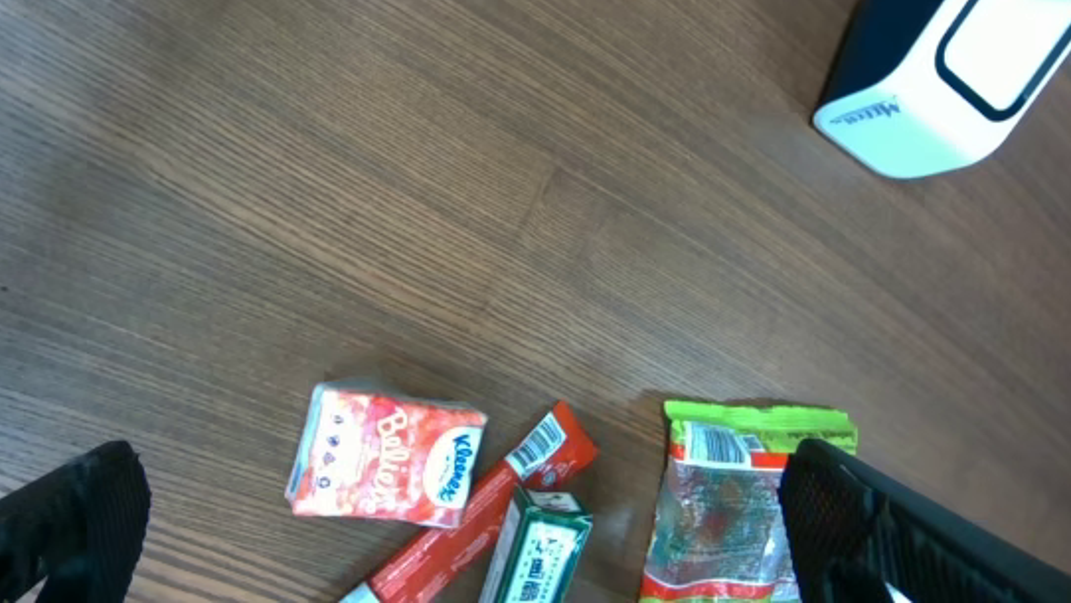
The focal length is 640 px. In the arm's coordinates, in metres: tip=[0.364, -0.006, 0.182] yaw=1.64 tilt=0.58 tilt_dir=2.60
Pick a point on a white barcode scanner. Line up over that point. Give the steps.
White barcode scanner: pixel (973, 16)
Spot straight below the gripper: (303, 329)
Offset right in the image ≈ 0.321 m
Offset up in the image ≈ 0.157 m
Image right, in the arm's axes = (cos(yaw), sin(yaw)) = (cos(1.64), sin(1.64)) = (-0.069, 0.998)
Image up, in the arm's axes = (-sin(yaw), cos(yaw)) = (-0.998, -0.069)
Move = offset right · image right + offset up · image up = 0.321 · (-0.069, 0.998) + 0.157 · (-0.998, -0.069) = (-0.179, 0.310) m
New position = tip + move = (0.364, -0.006) + (-0.179, 0.310) = (0.185, 0.304) m
Length of the move = √((-0.179)² + 0.310²) = 0.358 m
Lined up before the move (within 0.02 m)? 0.358 ≥ 0.02, so no
